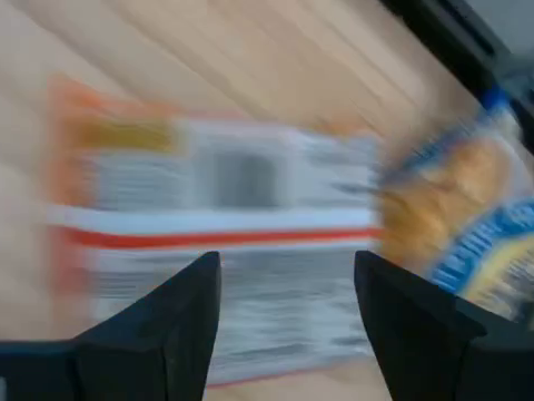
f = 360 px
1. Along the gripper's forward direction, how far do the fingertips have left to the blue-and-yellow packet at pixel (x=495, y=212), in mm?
65 millimetres in the pointing direction.
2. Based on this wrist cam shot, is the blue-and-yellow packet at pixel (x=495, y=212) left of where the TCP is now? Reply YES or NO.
NO
